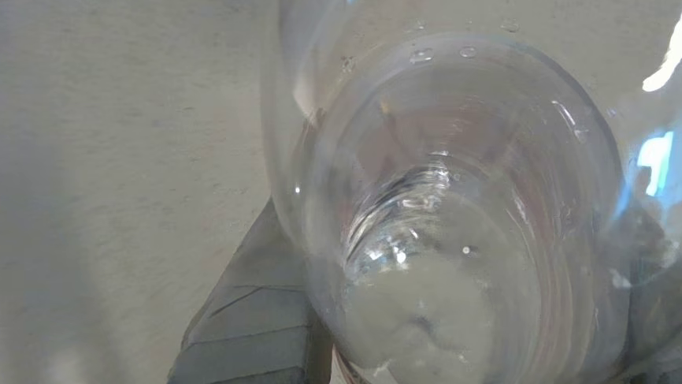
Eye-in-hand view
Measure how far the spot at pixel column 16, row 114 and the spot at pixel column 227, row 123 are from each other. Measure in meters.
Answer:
0.144 meters
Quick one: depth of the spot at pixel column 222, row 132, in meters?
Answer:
0.359 meters
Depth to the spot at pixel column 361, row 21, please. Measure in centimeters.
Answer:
36.7 centimeters
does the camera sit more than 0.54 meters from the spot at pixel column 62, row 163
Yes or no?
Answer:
No
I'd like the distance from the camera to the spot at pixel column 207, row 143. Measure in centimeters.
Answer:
35.7 centimeters
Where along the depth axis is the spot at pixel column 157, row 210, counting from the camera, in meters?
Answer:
0.345 meters
